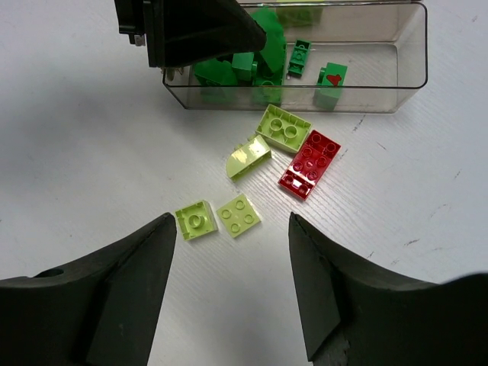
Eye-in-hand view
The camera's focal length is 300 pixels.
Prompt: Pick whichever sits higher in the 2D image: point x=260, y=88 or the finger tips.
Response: point x=260, y=88

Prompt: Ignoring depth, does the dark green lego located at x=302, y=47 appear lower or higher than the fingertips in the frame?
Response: higher

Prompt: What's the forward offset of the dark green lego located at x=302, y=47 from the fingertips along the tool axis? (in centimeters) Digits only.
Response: 22.3

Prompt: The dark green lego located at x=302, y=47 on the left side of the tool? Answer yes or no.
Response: no

